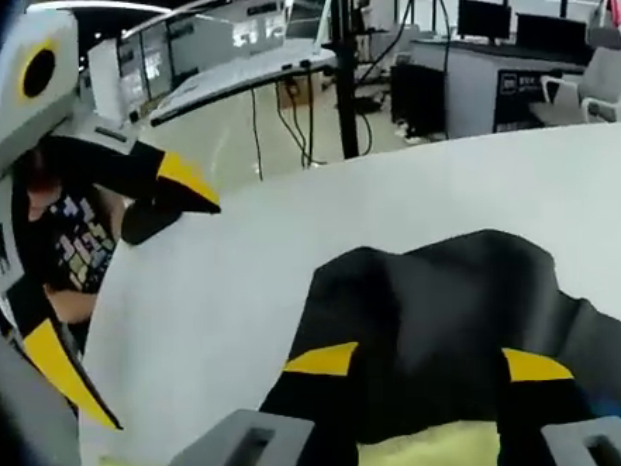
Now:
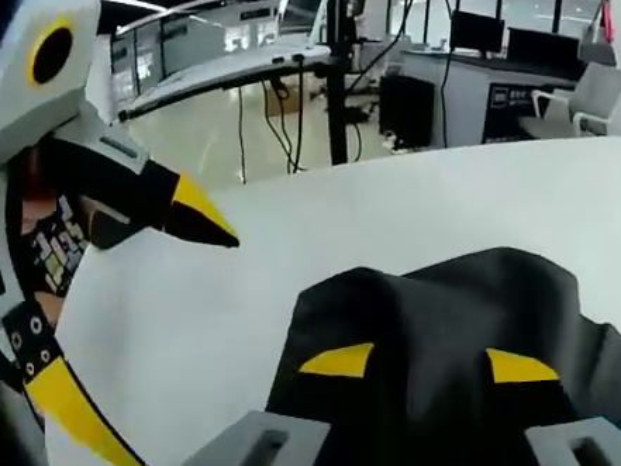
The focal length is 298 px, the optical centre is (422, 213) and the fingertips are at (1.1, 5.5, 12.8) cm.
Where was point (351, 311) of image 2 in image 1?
[355, 288]
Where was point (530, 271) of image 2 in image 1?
[511, 250]
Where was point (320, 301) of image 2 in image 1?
[330, 279]
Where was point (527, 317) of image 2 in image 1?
[504, 292]
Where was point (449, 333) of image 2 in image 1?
[435, 305]
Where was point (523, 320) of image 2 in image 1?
[500, 294]
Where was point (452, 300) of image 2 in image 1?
[439, 277]
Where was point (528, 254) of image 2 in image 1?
[510, 235]
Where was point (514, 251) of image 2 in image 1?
[498, 233]
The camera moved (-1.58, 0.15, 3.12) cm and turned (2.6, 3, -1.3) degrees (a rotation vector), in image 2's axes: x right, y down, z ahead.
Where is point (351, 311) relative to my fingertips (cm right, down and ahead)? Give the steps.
In image 1: (355, 288)
Lens distortion: small
With the camera's turn undone = (355, 288) rotated by (-2.6, -3, 1.3) degrees = (336, 302)
Disparity in x = 336 - 351 = -15 px
Pixels from centre = 336 - 422 = -86 px
Depth = (focal length * move right - pixels from centre * move ahead) / disparity = (298 * (-1.58) - (-86) * 3.12) / (-15) = (-470.84 - (-268.32)) / (-15) = -202.52 / (-15) = 13.5 cm
Right of the camera ~ -3.4 cm
Down from the camera ~ 4.7 cm
Offset = (right, down, depth) - fingertips = (-3.4, 4.7, 13.5) - (1.1, 5.5, 12.8) = (-4.5, -0.8, 0.7) cm
Between the fingers? maybe
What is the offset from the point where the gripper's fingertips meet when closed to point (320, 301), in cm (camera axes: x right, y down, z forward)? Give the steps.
In image 1: (330, 279)
Lens distortion: too large to triangulate
Estimated depth ~ 14.9 cm
Right of the camera ~ -5.5 cm
Down from the camera ~ 4.8 cm
Offset = (right, down, depth) - fingertips = (-5.5, 4.8, 14.9) - (1.1, 5.5, 12.8) = (-6.6, -0.7, 2.1) cm
Between the fingers? no
